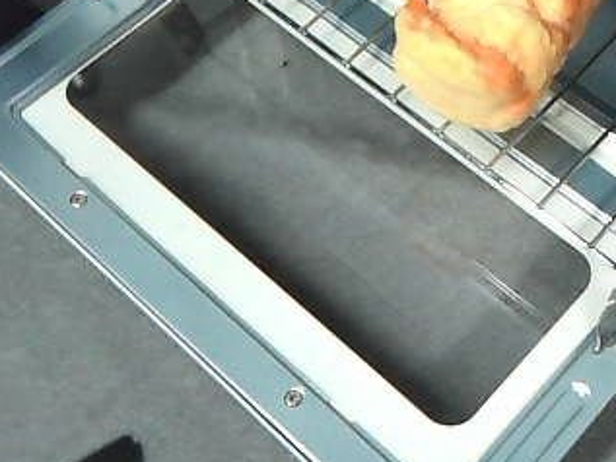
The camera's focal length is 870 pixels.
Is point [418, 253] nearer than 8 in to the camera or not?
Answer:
No.
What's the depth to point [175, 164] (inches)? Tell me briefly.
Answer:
Point [175, 164] is at a depth of 16.5 in.
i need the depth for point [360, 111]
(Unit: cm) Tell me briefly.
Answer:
The range from the camera to point [360, 111] is 41.8 cm.
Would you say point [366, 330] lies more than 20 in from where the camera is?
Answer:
No.
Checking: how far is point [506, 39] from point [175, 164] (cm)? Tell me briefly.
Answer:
Straight-line distance, point [506, 39] to point [175, 164]: 18.5 cm.
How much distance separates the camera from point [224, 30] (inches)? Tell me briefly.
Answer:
Measured from the camera, point [224, 30] is 17.7 in away.
